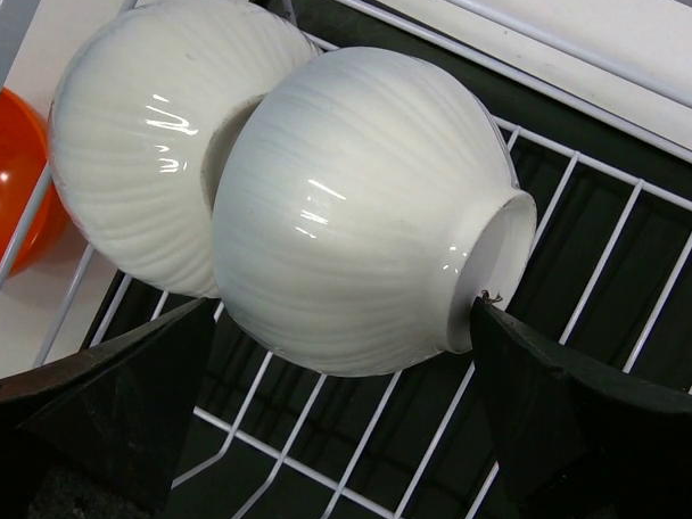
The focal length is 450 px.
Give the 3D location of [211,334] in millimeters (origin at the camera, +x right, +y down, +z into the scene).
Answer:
(-45, 25, 150)

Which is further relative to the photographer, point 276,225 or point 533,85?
point 533,85

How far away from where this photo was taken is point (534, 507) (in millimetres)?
94

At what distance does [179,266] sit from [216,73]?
6.3 cm

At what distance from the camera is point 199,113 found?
0.129m

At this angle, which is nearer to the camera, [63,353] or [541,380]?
[541,380]

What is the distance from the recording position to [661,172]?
0.205m

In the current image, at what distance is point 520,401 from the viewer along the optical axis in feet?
0.334

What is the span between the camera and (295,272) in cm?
12.0

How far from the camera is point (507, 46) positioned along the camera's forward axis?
257mm

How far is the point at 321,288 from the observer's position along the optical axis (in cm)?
12.0

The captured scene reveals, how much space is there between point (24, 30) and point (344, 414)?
0.194 m

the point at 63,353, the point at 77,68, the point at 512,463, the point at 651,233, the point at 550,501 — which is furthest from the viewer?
the point at 63,353

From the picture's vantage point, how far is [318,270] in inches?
4.65

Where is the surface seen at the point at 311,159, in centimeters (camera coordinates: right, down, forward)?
(-0.9, -2.6, 11.6)

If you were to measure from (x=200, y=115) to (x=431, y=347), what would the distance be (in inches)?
3.77

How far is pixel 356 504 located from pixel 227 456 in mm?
74

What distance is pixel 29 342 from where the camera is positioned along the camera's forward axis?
28.3 centimetres

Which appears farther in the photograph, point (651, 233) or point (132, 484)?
point (651, 233)

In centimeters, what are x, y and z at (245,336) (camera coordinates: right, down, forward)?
(-5.3, 4.0, 23.5)

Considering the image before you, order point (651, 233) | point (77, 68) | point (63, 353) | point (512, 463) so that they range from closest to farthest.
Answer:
1. point (512, 463)
2. point (77, 68)
3. point (651, 233)
4. point (63, 353)

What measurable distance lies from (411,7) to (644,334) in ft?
0.711

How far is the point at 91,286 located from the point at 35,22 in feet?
0.577
